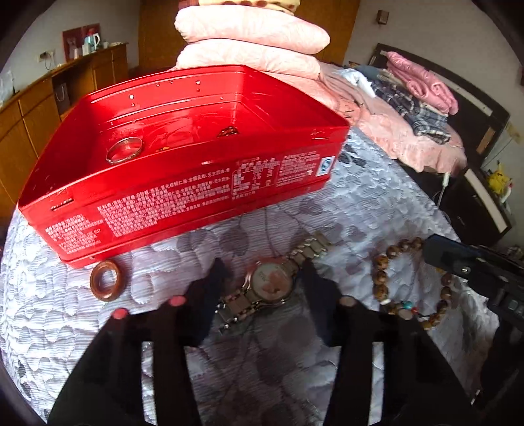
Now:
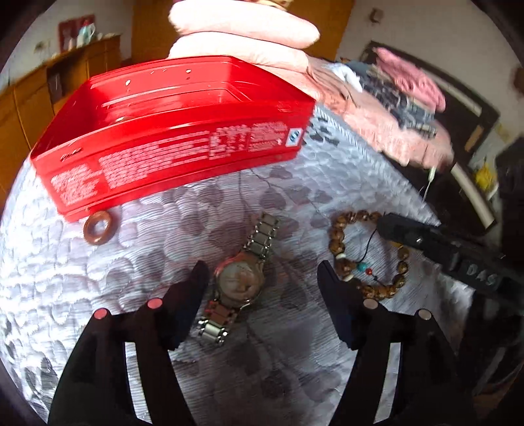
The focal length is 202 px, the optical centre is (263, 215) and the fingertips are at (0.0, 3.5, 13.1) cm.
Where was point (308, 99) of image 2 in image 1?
[341, 122]
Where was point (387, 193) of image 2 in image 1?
[417, 219]
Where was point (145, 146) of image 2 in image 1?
[153, 191]
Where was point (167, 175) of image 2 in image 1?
[182, 220]
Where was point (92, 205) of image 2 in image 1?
[97, 253]
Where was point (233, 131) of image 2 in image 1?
[260, 166]
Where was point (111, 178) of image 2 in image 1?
[115, 226]
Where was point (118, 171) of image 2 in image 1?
[123, 220]
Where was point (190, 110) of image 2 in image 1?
[207, 145]
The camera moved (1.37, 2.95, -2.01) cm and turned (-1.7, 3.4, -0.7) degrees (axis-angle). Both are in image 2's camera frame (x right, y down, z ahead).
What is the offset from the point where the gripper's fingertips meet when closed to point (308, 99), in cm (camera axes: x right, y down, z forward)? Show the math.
Match in image 1: (341, 122)
Lens distortion: too large to triangulate
Estimated depth ~ 17.1 cm
Right of the camera ~ 4.4 cm
Down from the camera ~ -11.3 cm
Offset = (right, down, depth) - fingertips = (4.4, -11.3, 17.1) - (0.0, 3.5, 13.1) = (4.4, -14.8, 4.0) cm
Between the fingers? no
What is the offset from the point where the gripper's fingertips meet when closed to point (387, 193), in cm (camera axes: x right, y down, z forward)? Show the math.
Match in image 1: (417, 219)
Lens distortion: too large to triangulate
Estimated depth ~ 21.8 cm
Right of the camera ~ 15.6 cm
Down from the camera ~ -2.8 cm
Offset = (right, down, depth) - fingertips = (15.6, -2.8, 21.8) - (0.0, 3.5, 13.1) = (15.6, -6.3, 8.7) cm
Between the fingers? no
